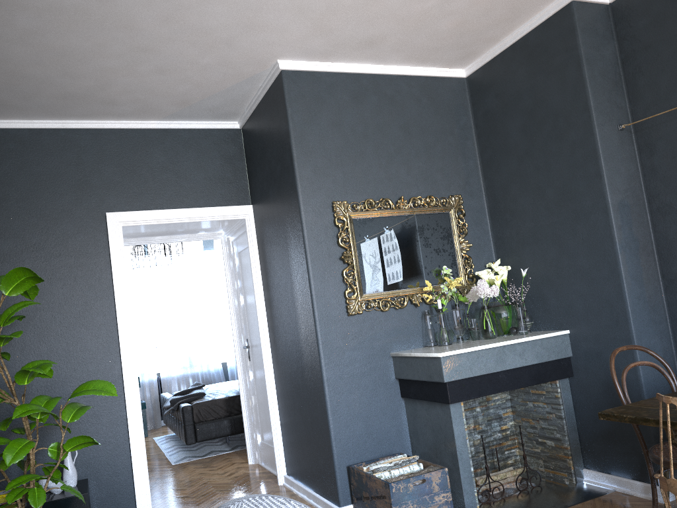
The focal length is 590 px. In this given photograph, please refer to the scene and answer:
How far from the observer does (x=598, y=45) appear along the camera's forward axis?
3566 millimetres

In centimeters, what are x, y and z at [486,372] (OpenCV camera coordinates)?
(89, 66, 352)

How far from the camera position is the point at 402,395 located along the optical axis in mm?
3929

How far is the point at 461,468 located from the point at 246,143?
3009 mm

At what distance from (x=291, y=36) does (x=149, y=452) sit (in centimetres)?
521

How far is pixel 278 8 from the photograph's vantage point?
326cm

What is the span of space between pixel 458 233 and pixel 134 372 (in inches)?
102

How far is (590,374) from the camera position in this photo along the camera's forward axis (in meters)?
3.67

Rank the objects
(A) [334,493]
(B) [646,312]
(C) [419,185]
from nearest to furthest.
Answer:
(B) [646,312] → (A) [334,493] → (C) [419,185]

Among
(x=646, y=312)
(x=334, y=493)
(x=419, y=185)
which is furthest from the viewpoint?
(x=419, y=185)

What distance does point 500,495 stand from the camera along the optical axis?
3691mm

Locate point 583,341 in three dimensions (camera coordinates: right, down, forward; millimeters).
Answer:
(1546, 494, 3699)

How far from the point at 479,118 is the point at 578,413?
221 centimetres

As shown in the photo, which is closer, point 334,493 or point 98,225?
point 334,493

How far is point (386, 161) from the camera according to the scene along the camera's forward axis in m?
4.15

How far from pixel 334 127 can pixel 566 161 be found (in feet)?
5.03

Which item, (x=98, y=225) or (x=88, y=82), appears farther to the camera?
(x=98, y=225)

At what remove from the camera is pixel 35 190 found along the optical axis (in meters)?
4.29

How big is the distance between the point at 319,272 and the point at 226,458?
3.03m

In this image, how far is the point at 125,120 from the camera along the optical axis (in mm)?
4565

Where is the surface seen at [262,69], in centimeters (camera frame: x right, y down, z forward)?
(-52, -132, 401)

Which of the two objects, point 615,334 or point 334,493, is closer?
point 615,334

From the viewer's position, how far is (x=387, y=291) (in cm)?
399
